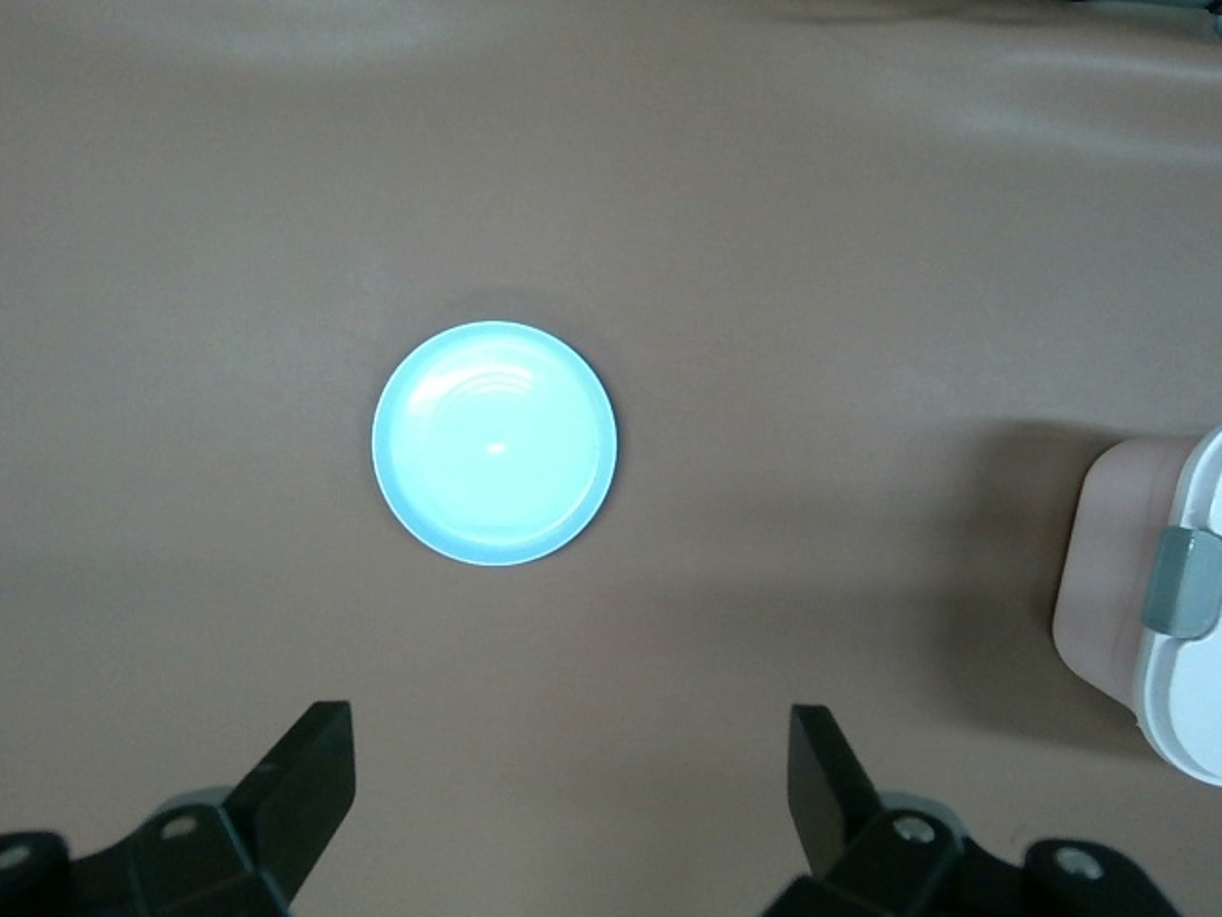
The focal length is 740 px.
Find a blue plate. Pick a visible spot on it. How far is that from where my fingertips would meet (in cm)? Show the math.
Where the fingertips would meet: pixel (570, 746), depth ≈ 16.4 cm
Blue plate: pixel (493, 421), depth ≈ 57.4 cm
Forward = object depth - fingertip depth = 57.4 - 16.4 = 41.0 cm
Right of the fingertips ≈ -8.5 cm
Down from the fingertips ≈ -9.7 cm
Straight-line distance = sqrt(forward^2 + right^2 + down^2) = sqrt(41.0^2 + (-8.5)^2 + (-9.7)^2) = 43.0 cm
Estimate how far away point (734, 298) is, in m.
0.58
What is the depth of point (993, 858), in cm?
10.8
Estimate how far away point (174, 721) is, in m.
0.59
